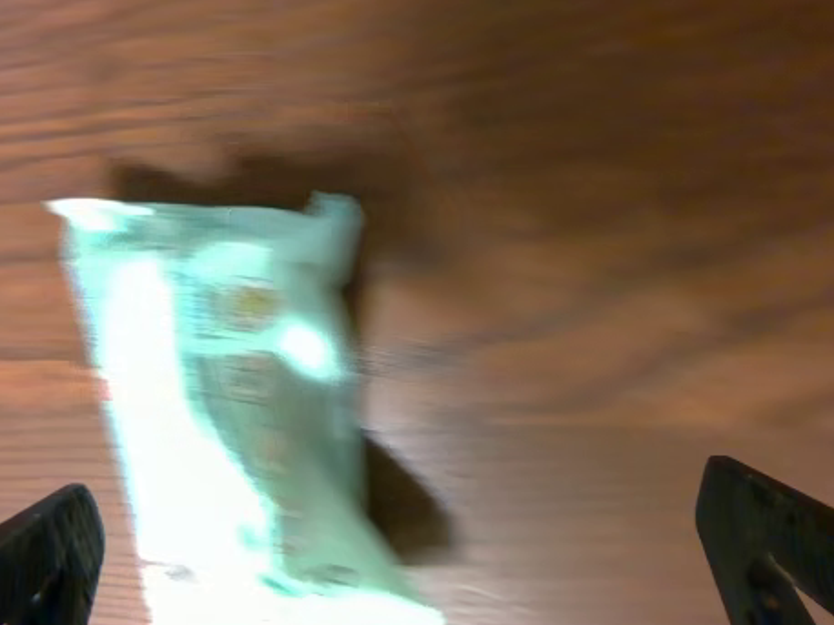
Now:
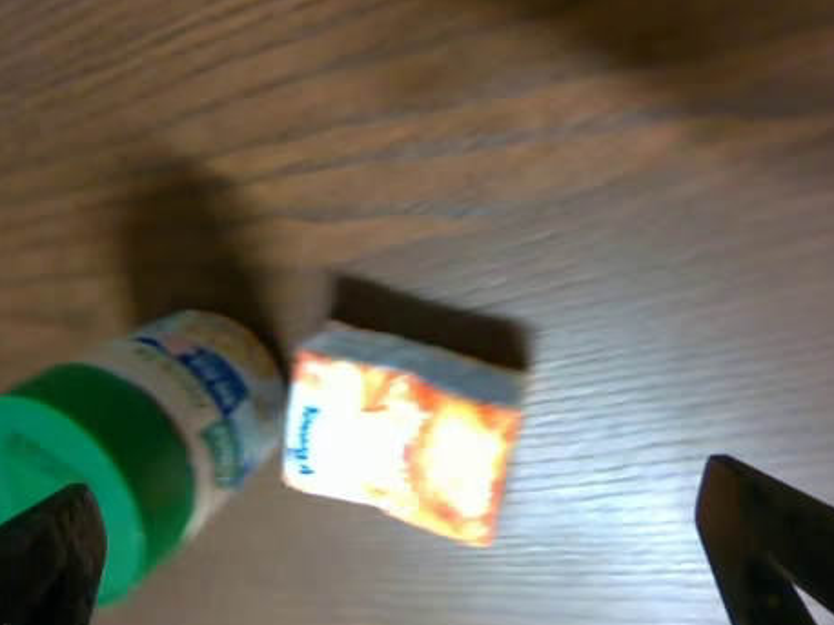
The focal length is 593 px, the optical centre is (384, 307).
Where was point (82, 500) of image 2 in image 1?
on the gripper
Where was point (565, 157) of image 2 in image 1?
out of view
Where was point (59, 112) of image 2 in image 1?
out of view
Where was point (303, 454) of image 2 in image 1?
out of view
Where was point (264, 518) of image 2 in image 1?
out of view
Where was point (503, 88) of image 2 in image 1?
out of view
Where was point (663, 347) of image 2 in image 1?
out of view
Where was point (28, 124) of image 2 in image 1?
out of view
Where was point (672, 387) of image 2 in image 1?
out of view
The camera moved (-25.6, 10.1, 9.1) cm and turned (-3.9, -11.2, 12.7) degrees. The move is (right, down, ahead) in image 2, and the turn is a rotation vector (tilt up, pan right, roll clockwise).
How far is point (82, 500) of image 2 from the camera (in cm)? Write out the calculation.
Match in image 1: it moves with the camera, so can't triangulate
Depth ≈ 8.9 cm
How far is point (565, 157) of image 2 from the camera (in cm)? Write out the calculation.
Match in image 1: out of view, so can't triangulate
Depth ≈ 17.0 cm
